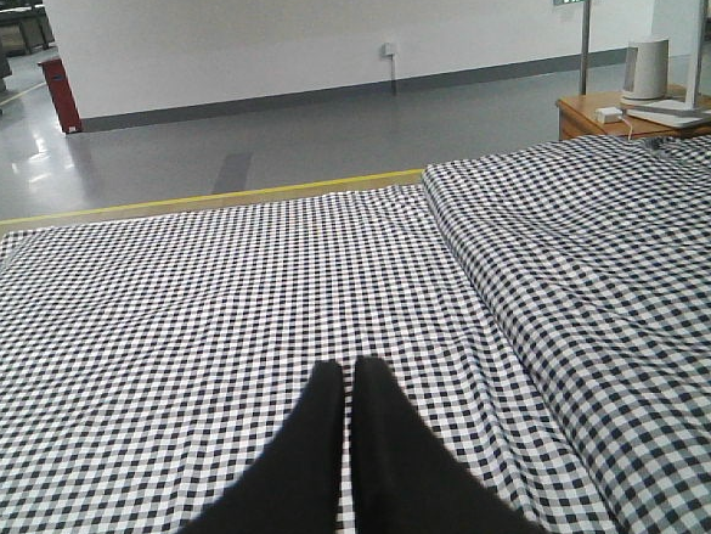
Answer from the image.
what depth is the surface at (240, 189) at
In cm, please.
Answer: The surface at (240, 189) sits about 316.9 cm away.
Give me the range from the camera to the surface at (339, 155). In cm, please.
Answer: Close to 350.1 cm.
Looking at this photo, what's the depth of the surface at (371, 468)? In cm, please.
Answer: Maybe 8.3 cm.
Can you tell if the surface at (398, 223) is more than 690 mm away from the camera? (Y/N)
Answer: Y.
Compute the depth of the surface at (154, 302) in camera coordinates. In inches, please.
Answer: Around 43.3 in.
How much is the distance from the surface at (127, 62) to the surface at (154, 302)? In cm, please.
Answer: Best guess: 405.6 cm.
